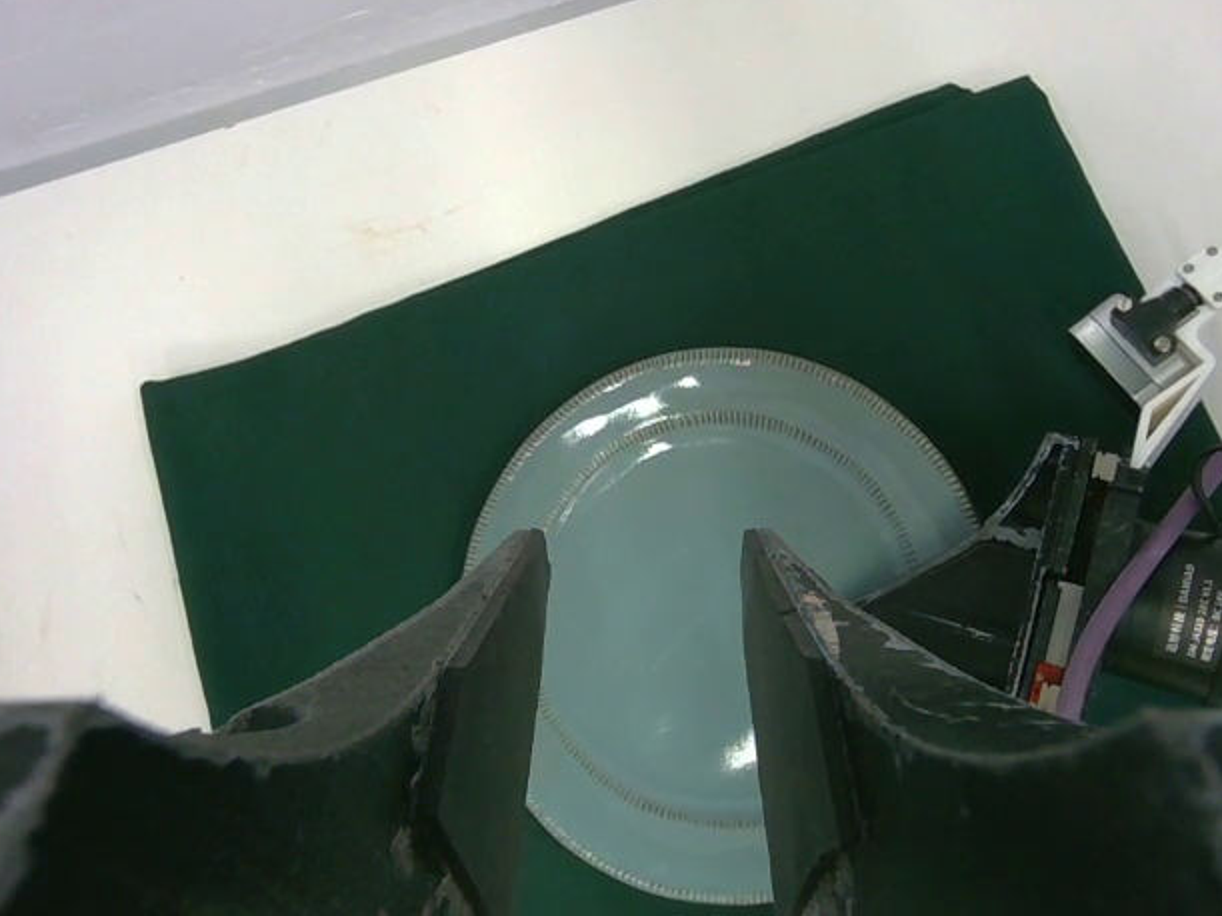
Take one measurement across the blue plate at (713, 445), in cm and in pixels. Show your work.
Actual size ≈ 22.9 cm
Opposite edges: (554, 835), (811, 365)
Size in pixels = √((811 - 554)² + (835 - 365)²) = 536 px
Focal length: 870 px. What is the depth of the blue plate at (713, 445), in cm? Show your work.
Depth = focal length × actual size / size in pixels = 870 × 22.9 / 536 = 37.2 cm
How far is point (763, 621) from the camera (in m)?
0.116
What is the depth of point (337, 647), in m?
0.387
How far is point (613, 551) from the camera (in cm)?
38.4
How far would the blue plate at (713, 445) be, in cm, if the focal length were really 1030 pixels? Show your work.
Depth = focal length × actual size / size in pixels = 1030 × 22.9 / 536 = 44.0 cm
